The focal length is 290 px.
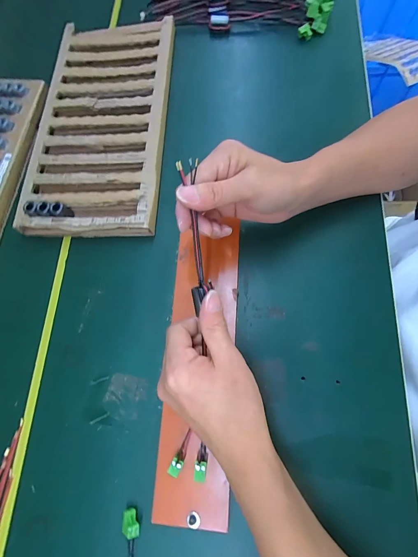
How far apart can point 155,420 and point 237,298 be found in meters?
0.156

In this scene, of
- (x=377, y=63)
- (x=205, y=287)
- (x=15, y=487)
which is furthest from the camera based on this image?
(x=377, y=63)

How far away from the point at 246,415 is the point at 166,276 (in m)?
0.188

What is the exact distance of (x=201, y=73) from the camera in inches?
17.22

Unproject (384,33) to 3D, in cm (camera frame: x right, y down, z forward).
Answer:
(60.8, -84.6, 100.2)

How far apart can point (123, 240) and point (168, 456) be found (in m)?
0.248

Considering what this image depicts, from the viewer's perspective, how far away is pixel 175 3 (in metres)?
0.471

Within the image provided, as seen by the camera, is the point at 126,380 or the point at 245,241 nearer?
the point at 126,380

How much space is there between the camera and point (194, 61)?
44.4 cm

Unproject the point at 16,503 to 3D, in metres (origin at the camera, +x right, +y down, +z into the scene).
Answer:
(-0.193, 0.226, 0.290)

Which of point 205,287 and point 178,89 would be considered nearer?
point 205,287

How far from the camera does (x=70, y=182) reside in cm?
37.4

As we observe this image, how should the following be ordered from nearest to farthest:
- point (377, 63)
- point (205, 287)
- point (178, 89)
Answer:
1. point (205, 287)
2. point (178, 89)
3. point (377, 63)

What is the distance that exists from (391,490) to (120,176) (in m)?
0.443

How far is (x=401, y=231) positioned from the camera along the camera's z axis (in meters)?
0.407

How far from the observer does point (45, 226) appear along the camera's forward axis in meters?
0.361

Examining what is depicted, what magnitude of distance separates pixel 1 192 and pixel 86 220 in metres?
0.133

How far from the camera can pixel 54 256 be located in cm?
37.9

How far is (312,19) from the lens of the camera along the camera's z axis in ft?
1.404

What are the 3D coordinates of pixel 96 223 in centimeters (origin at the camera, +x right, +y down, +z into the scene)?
(-13.8, -6.7, 35.5)

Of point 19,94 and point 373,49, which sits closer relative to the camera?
point 19,94

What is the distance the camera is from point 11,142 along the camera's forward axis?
0.403 metres

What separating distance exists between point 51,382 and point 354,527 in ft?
1.083
